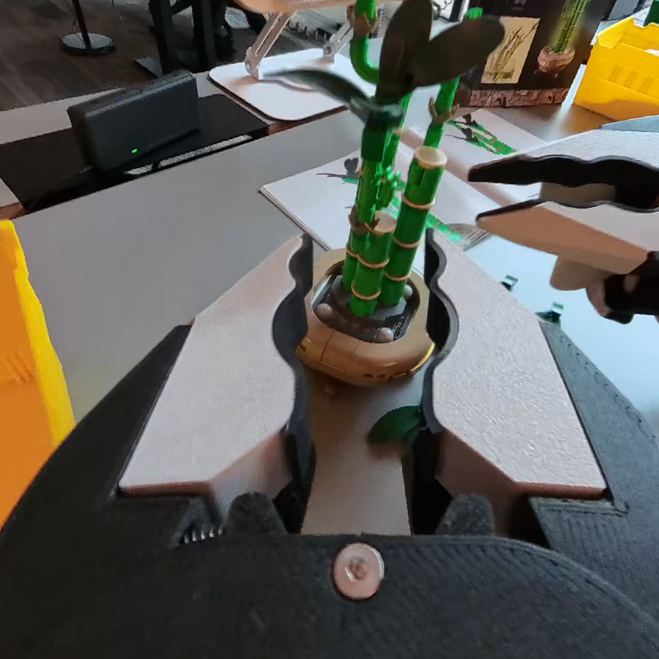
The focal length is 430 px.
Prompt: So how far away from us is the spot at pixel (152, 289) in this picture in cm? Answer in a sentence.
Response: Looking through the camera, the spot at pixel (152, 289) is about 32.5cm away.

Prompt: Between the spot at pixel (280, 110) and the spot at pixel (272, 381), what's closest to the camera? Answer in a sentence.
Response: Out of the spot at pixel (280, 110) and the spot at pixel (272, 381), closest to the camera is the spot at pixel (272, 381).

Prompt: How far off is the spot at pixel (75, 485) from whoever took this picture in cm? Answer in a sentence.
Response: In this image, the depth of the spot at pixel (75, 485) is roughly 7.1cm.

Prompt: Identify whichever of the spot at pixel (360, 514) and the spot at pixel (507, 518) lies farther from the camera. Answer in a sentence.
Response: Of the spot at pixel (360, 514) and the spot at pixel (507, 518), the one farther from the camera is the spot at pixel (360, 514).

Prompt: What distance separates the spot at pixel (578, 118) from the camera in cm? Answer in a sentence.
Response: The z-distance from the camera to the spot at pixel (578, 118) is 58.6cm.

